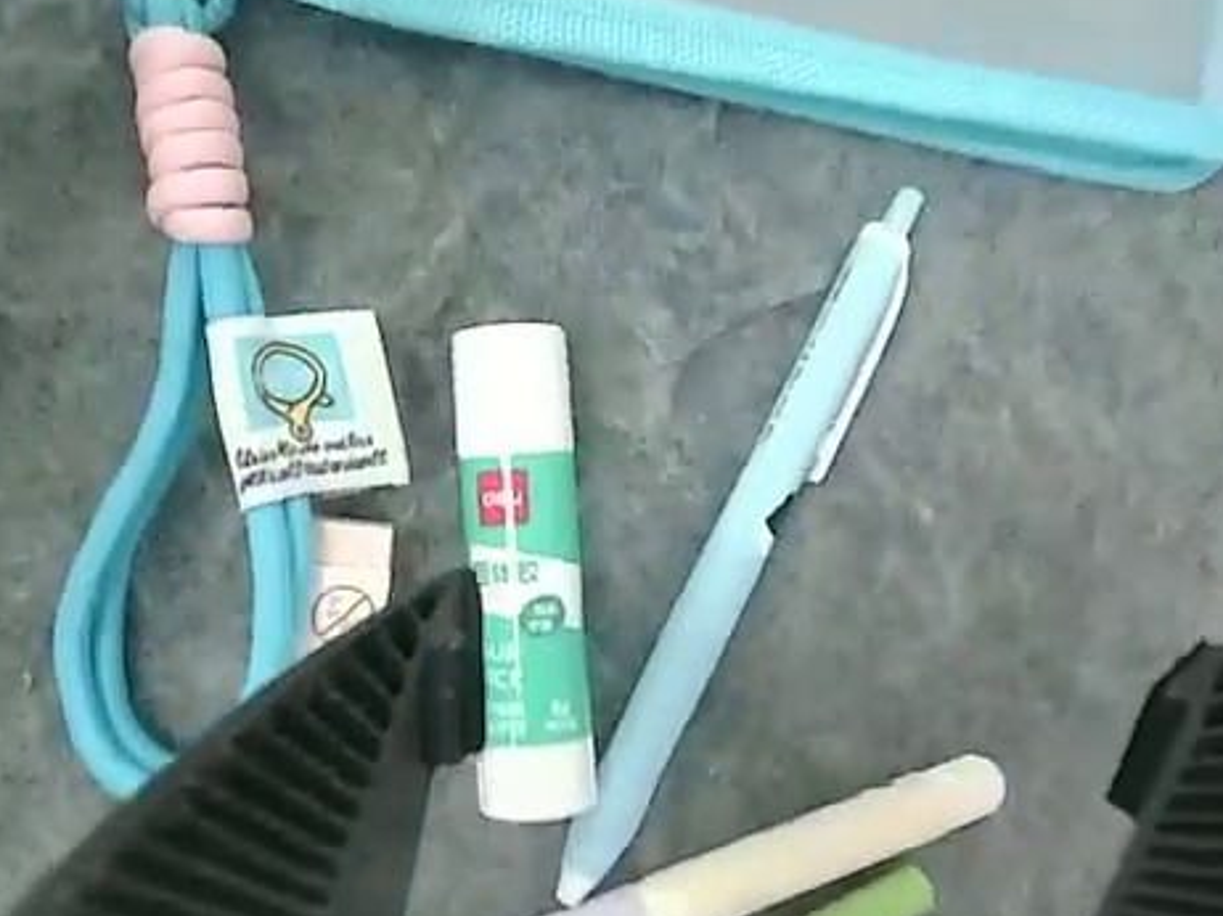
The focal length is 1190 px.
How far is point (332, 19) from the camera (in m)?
0.210
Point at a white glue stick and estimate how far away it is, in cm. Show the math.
Location: (514, 562)
Opposite edges: (508, 323), (540, 823)
Apparent size = √((540 - 508)² + (823 - 323)²) = 501 px
Real size ≈ 8.2 cm
Depth = focal length · real size / apparent size = 1190 · 8.2 / 501 = 19.5 cm
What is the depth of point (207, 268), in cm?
19.0
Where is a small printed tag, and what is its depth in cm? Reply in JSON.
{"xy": [303, 411], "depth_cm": 18.9}
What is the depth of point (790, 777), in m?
0.219
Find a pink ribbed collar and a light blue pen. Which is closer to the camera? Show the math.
Pink ribbed collar: pixel (194, 136), depth ≈ 18.8 cm
Light blue pen: pixel (753, 538), depth ≈ 21.4 cm
Depths: 18.8 < 21.4
Answer: pink ribbed collar
